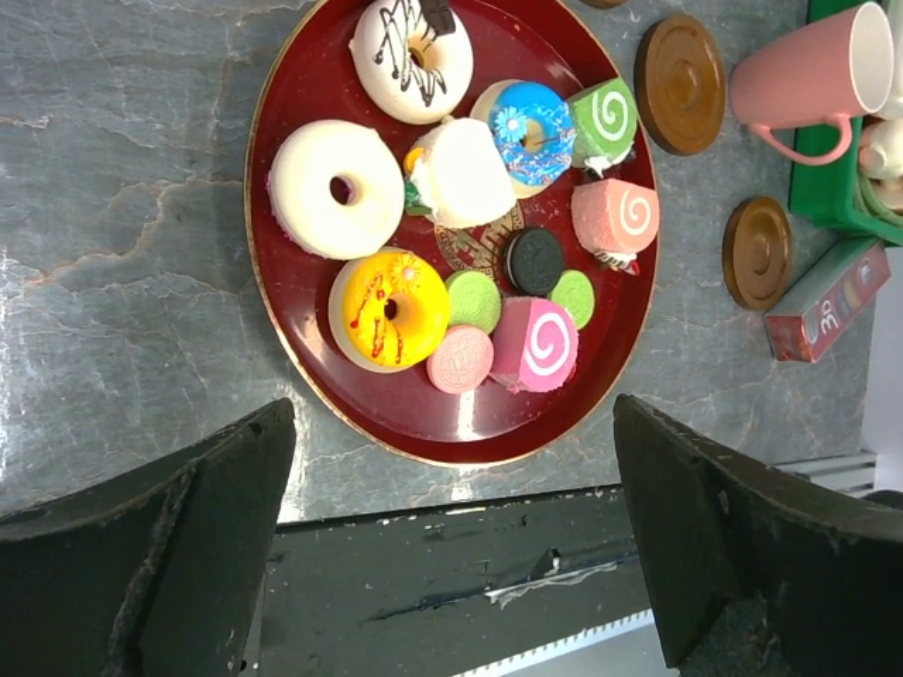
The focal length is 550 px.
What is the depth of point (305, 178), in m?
0.260
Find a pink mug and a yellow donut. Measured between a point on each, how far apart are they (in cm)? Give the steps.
Pink mug: pixel (826, 71), depth ≈ 42.8 cm
Yellow donut: pixel (387, 296), depth ≈ 29.3 cm
Offset across the image ≈ 37.6 cm
Depth offset = 42.8 − 29.3 = 13.5 cm
Total distance = √(offset across the image² + depth offset²) = √(37.6² + 13.5²) = 40.0 cm
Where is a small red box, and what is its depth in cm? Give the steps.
Position in the image: (823, 303)
Edge pixels: (804, 276), (851, 322)
Span in the image = √((851 − 804)² + (322 − 276)²) = 66 px
True span ≈ 7.1 cm
Distance from the camera = focal length × true span / span in the image = 550 × 7.1 / 66 = 59.2 cm
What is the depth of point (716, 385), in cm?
52.6
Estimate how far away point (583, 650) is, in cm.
44.4
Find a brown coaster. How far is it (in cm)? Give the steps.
Position in the image: (756, 254)
Edge pixels: (757, 198), (757, 309)
Span in the image = 309 − 198 = 111 px
True span ≈ 10.7 cm
Distance from the camera = focal length × true span / span in the image = 550 × 10.7 / 111 = 53.0 cm
